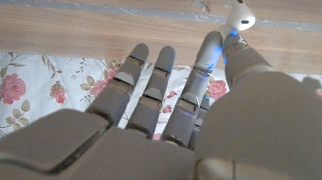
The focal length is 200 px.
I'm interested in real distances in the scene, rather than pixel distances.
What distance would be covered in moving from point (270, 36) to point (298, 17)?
0.061m

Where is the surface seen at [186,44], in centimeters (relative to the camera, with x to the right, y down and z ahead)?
(4.7, -7.4, 35.6)

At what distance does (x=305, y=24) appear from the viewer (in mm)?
237

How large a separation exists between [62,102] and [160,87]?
0.458 m

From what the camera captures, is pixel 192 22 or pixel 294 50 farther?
pixel 294 50

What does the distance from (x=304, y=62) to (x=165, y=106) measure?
33.1 cm

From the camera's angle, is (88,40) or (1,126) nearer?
(88,40)

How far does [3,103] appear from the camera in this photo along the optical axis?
0.537 metres

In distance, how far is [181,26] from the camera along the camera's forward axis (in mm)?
286

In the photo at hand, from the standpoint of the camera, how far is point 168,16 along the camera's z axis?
260mm

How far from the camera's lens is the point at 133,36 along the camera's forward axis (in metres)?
0.345

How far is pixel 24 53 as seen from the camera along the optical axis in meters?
0.519

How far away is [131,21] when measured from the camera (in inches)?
11.23

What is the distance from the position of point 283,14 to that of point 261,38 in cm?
8.0

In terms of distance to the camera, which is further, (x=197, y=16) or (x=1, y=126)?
(x=1, y=126)

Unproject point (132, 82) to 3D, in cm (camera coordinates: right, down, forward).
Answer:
(-1.8, -0.4, 13.9)

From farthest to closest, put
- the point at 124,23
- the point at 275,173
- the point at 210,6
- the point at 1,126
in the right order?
the point at 1,126, the point at 124,23, the point at 210,6, the point at 275,173

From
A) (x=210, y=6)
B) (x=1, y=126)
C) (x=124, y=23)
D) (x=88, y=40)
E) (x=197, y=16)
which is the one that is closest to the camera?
(x=210, y=6)

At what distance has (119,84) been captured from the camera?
0.131 metres

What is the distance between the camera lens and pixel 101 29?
32.7 cm

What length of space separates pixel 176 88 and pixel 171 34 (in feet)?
0.734

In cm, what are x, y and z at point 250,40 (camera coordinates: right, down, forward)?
(14.4, -7.3, 30.9)

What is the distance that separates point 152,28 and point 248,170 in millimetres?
278
